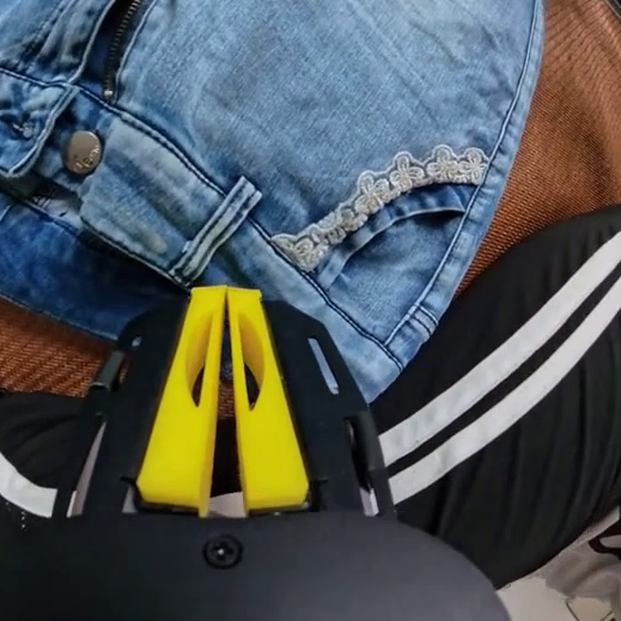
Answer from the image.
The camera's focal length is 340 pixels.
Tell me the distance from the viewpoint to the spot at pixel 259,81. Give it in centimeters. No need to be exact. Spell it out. Twenty-four centimetres.
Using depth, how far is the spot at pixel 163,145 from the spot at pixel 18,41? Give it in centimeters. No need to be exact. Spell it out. Seventeen centimetres.
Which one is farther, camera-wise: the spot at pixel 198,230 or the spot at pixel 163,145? The spot at pixel 198,230.
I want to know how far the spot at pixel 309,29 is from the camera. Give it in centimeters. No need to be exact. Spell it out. Twenty-four centimetres.
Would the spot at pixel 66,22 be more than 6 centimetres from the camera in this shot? Yep.
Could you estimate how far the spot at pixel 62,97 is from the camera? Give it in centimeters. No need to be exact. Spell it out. Eighteen centimetres.
